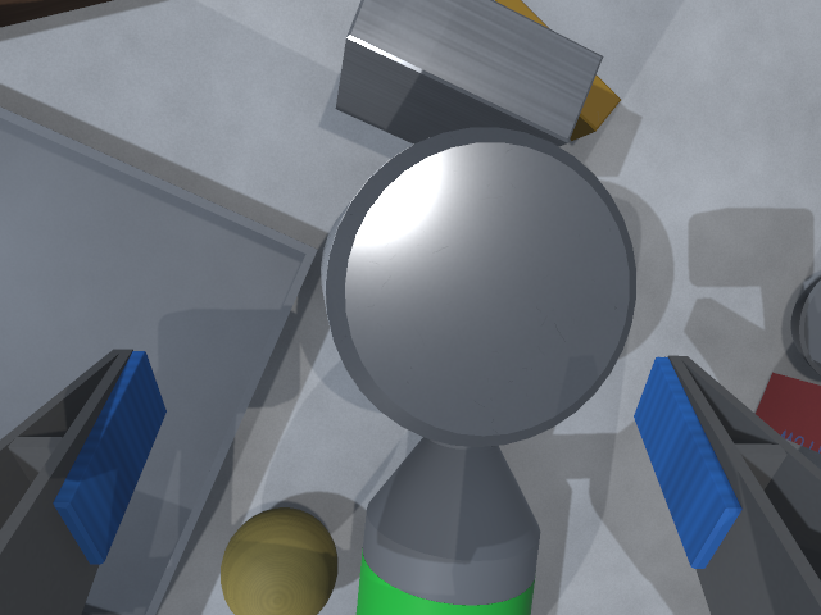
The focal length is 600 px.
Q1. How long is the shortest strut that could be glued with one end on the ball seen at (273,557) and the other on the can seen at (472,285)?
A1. 6.3 centimetres.

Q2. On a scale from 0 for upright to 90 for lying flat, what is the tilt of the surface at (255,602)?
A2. 70°.

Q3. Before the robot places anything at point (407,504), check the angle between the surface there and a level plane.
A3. 61°.

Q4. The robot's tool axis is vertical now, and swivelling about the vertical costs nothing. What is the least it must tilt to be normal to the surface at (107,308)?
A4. 0°.

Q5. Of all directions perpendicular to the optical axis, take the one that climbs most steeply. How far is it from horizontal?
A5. 11°.

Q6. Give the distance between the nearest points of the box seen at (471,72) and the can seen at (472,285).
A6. 1.0 centimetres.

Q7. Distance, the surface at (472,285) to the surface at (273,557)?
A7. 13.1 centimetres.

